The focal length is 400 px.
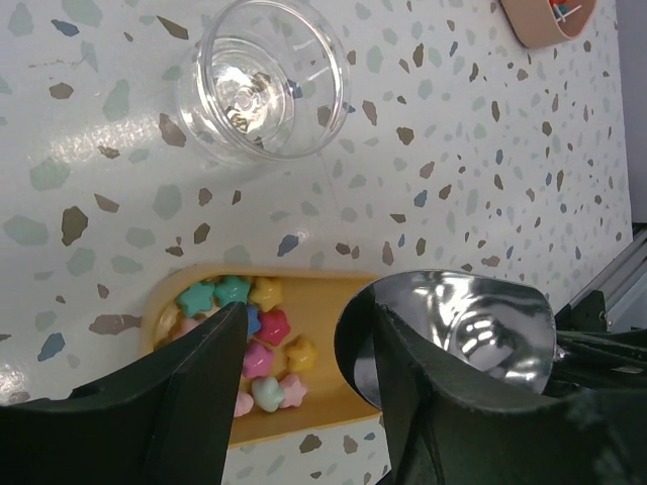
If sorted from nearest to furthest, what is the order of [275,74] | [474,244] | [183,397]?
1. [183,397]
2. [275,74]
3. [474,244]

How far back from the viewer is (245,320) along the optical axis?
0.472 ft

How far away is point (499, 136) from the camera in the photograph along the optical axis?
1.317ft

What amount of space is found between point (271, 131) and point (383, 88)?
0.108 m

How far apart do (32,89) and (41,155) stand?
3.2 cm

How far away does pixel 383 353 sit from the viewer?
0.388ft

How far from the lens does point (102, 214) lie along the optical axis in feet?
0.702

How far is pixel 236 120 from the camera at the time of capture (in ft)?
0.820

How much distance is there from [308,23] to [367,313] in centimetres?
22.4

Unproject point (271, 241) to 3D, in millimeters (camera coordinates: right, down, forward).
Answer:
(-40, -3, 271)

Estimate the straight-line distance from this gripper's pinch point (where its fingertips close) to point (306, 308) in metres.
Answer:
0.140

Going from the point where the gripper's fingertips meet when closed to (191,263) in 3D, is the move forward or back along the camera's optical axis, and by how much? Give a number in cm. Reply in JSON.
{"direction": "forward", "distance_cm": 9.5}

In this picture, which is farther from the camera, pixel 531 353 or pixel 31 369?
pixel 31 369

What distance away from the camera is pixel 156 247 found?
23.1cm

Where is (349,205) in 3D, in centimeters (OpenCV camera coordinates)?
(1.5, -3.1, 30.5)

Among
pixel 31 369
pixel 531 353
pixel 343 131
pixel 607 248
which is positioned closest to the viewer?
pixel 531 353

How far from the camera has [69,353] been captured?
0.211 m

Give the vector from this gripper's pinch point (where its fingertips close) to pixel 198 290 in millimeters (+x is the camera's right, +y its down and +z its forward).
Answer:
(-69, 2, 82)

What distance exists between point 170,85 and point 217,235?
0.092 meters

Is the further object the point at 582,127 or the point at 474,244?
the point at 582,127

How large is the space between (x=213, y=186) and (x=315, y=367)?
0.493ft

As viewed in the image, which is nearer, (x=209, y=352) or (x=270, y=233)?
(x=209, y=352)

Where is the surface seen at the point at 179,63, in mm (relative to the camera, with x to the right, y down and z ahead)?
(-88, -107, 229)

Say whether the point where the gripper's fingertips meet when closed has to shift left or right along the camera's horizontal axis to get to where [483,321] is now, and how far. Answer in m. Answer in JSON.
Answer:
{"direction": "right", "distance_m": 0.076}

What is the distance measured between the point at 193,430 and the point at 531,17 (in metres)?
0.445

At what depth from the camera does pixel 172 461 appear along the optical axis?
3.00 inches

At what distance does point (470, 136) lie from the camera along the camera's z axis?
376mm
